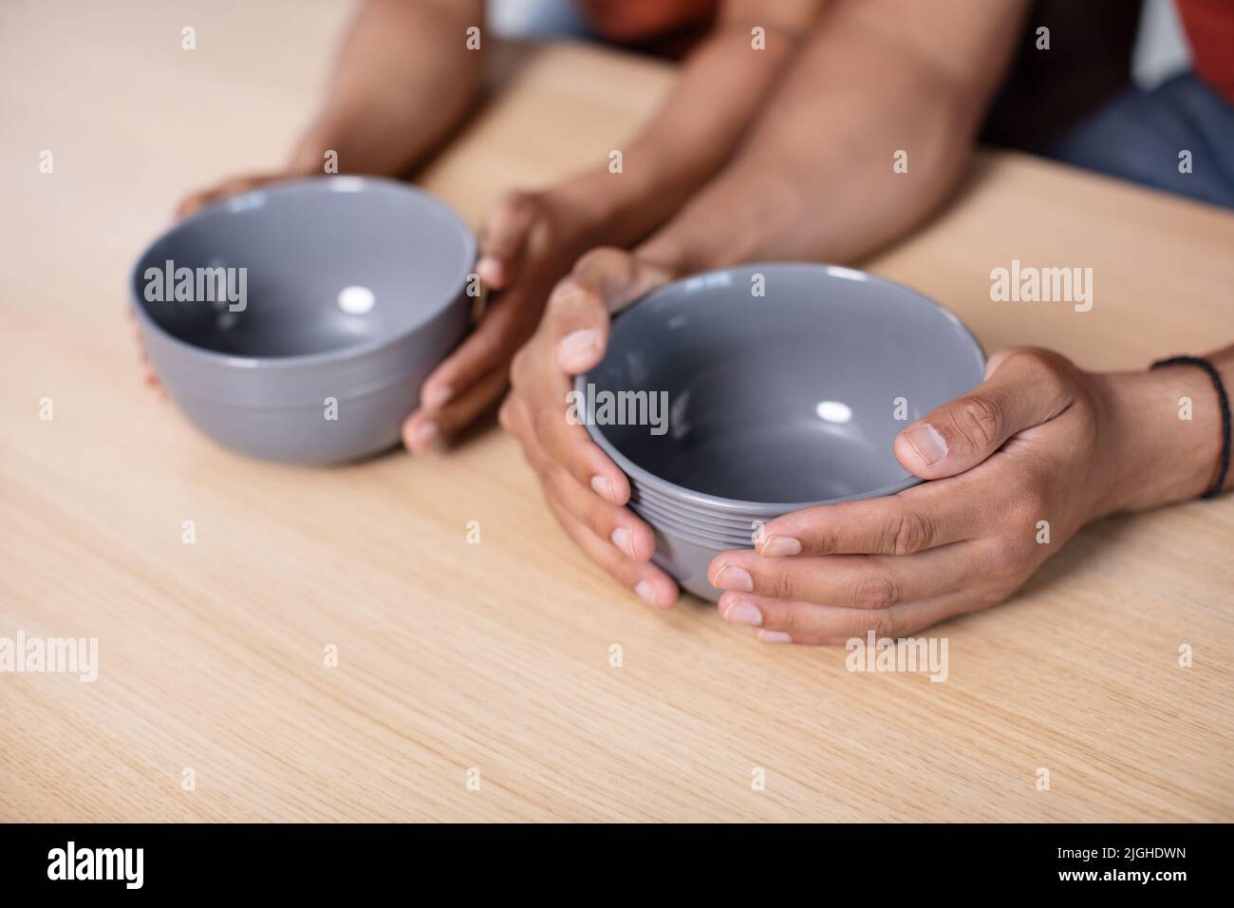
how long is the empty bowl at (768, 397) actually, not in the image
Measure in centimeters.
approximately 14.0 cm

